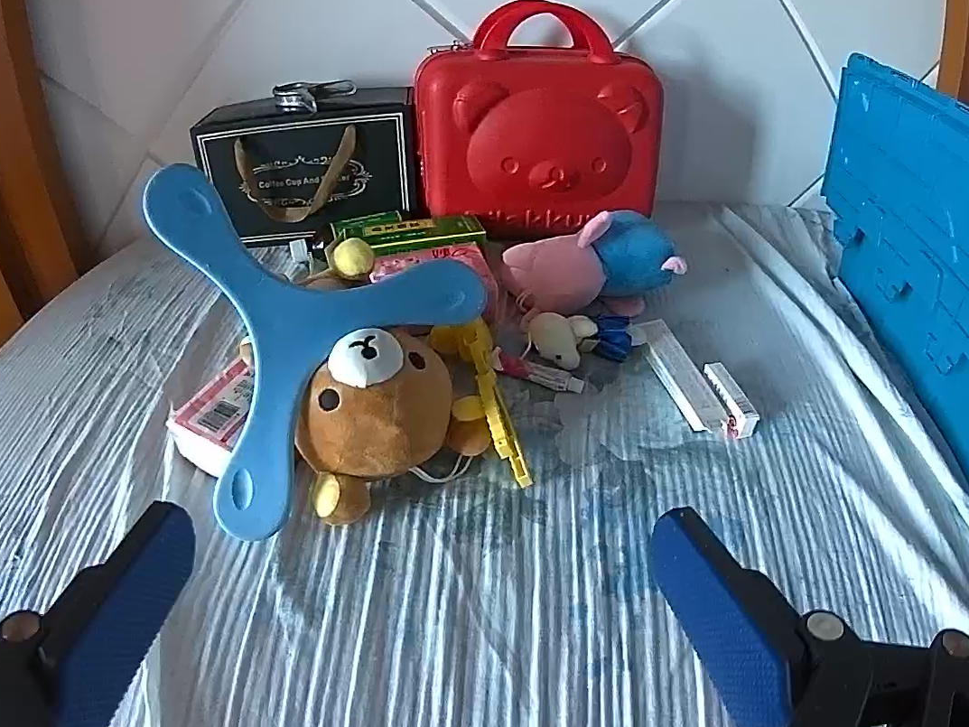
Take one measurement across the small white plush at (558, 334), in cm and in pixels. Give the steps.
Real span: about 5.2 cm
Opposite edges: (530, 319), (581, 346)
Span in the image = sqrt((581 - 530)^2 + (346 - 319)^2) = 58 px
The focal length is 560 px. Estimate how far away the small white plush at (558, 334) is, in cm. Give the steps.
Depth = focal length * real span / span in the image = 560 * 5.2 / 58 = 50.2 cm
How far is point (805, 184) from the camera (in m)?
0.743
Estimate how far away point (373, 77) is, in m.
0.692
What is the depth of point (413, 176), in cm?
66.2
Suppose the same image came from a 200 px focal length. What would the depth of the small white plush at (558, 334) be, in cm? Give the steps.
Depth = focal length * real span / span in the image = 200 * 5.2 / 58 = 17.9 cm
